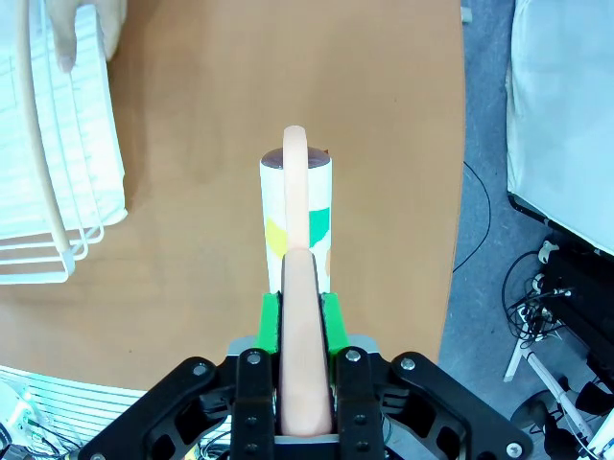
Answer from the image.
Range to the lint roller at (x=297, y=216)?
Answer:
Around 170 mm.
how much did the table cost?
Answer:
Can't tell from the photo
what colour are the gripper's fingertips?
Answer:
Bright green
Compute the depth of the spot at pixel (x=318, y=345) in camera coordinates.
Answer:
Around 120 mm.
How far are the spot at pixel (x=318, y=345) and the lint roller at (x=297, y=216) from each other?
Answer:
Around 71 mm.
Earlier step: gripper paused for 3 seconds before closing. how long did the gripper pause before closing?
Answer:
It paused for 3 seconds before closing.
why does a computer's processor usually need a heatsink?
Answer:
It carries heat away from the chip so it doesn't overheat and slow down.
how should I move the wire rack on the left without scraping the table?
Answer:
Lift it clear of the surface with a firm hold on its frame instead of dragging it.
Check whether the distance from the camera to the spot at pixel (x=380, y=81) exceeds 600 mm. Return a boolean.
Answer:
False
